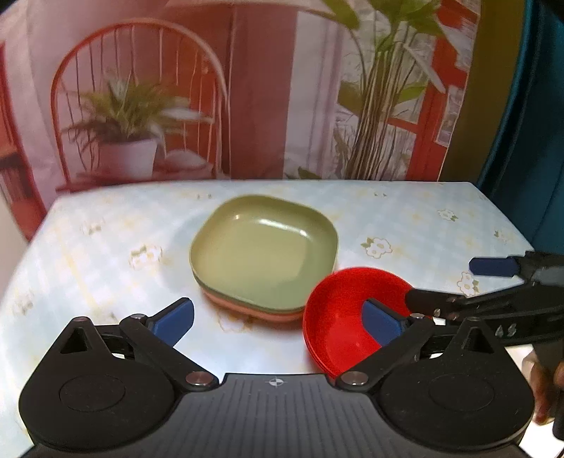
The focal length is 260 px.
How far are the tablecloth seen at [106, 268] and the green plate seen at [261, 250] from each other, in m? 0.210
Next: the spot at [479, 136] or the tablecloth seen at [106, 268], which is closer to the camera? tablecloth seen at [106, 268]
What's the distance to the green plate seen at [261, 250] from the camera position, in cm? 32.3
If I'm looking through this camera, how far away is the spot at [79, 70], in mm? 331
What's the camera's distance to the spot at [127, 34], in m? 0.311
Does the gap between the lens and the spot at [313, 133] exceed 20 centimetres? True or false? True
